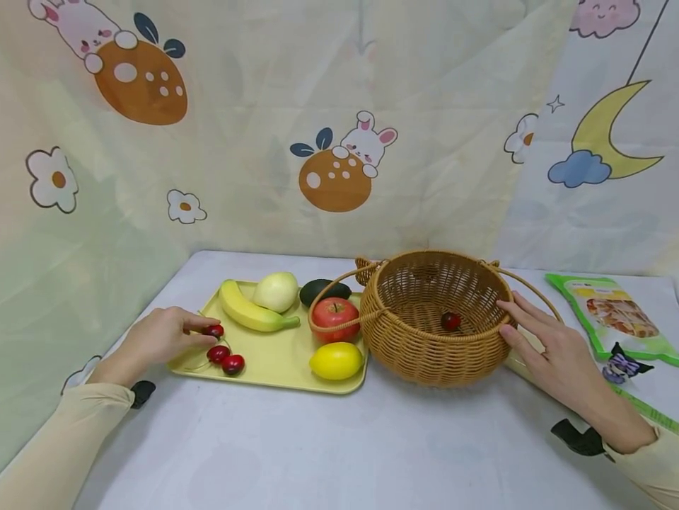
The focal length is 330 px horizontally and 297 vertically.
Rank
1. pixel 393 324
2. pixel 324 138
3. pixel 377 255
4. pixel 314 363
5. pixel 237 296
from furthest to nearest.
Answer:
1. pixel 377 255
2. pixel 237 296
3. pixel 324 138
4. pixel 314 363
5. pixel 393 324

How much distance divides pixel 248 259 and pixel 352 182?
327 millimetres

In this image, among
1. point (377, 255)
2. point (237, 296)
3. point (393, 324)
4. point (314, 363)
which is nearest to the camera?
point (393, 324)

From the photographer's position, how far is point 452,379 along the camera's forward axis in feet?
1.356

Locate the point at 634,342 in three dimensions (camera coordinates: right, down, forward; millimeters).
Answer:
(472, 157, 486)

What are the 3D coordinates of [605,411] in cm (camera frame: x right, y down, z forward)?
(27.5, 18.1, 31.7)

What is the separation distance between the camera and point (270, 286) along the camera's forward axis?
591 mm

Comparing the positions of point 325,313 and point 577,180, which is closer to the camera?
point 325,313

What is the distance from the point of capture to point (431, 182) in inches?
23.03

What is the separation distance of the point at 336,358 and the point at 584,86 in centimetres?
59.0

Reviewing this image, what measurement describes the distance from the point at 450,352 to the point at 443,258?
0.215 metres

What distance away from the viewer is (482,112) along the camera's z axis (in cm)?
50.0

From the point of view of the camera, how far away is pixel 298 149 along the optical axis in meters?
0.573

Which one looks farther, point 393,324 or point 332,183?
point 332,183

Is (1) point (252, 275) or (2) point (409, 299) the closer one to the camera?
(2) point (409, 299)

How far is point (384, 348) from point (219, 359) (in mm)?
253

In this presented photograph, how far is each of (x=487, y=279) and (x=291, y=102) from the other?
1.452 feet

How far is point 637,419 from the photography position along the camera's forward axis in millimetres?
310

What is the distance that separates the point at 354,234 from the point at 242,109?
0.317 m

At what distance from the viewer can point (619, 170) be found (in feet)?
1.774

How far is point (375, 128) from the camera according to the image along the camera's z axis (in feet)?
1.742

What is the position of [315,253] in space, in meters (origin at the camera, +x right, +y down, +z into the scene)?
(-0.054, -0.003, 0.761)

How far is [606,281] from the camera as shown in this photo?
2.027 feet
